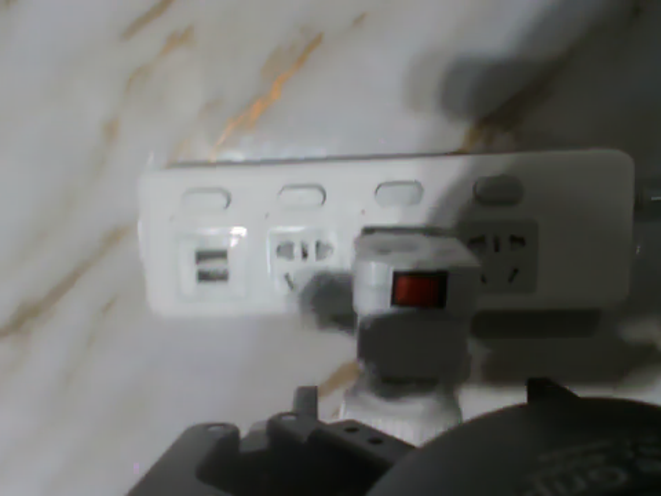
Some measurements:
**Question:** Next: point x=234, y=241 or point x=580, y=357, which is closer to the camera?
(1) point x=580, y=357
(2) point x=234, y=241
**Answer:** 2

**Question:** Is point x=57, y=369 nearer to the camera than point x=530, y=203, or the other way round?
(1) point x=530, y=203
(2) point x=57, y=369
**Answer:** 1

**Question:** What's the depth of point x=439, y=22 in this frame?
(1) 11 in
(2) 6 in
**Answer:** 1

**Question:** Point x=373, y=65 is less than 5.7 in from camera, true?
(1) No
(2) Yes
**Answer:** 1

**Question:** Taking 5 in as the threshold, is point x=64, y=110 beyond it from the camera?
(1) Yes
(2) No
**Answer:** 1

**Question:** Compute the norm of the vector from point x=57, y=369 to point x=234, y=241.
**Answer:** 5 in.

